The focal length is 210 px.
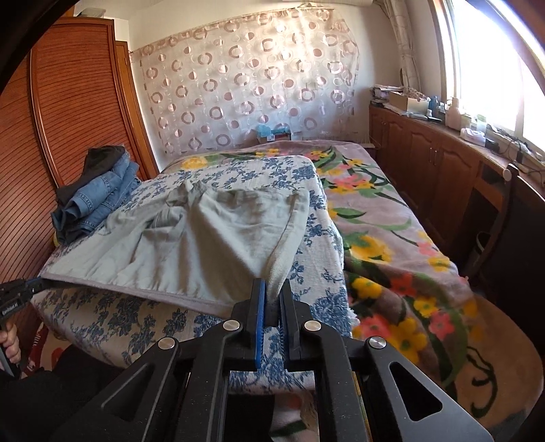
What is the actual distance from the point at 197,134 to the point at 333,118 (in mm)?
1448

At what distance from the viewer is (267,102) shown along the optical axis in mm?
1825

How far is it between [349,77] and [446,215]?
5.172 feet

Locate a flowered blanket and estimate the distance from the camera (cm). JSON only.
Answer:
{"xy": [392, 245], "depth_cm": 58.3}

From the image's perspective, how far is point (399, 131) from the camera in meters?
1.323

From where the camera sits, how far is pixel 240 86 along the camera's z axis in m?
1.709

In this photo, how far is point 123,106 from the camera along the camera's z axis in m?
0.974

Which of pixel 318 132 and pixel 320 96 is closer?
pixel 320 96

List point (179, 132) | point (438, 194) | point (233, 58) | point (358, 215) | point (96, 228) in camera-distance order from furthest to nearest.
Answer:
point (179, 132), point (233, 58), point (438, 194), point (358, 215), point (96, 228)

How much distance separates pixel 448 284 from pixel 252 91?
7.044ft

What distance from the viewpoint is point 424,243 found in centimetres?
55.9

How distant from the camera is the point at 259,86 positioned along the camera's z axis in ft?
5.632

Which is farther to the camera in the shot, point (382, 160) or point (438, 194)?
point (382, 160)

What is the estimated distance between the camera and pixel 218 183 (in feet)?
1.530

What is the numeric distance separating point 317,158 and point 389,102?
108.1 centimetres

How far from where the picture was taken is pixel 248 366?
6.4 cm

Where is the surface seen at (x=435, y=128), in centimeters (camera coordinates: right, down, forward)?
(107.0, -67.9, 93.0)

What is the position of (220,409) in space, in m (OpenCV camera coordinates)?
(-0.014, 0.049, 0.042)
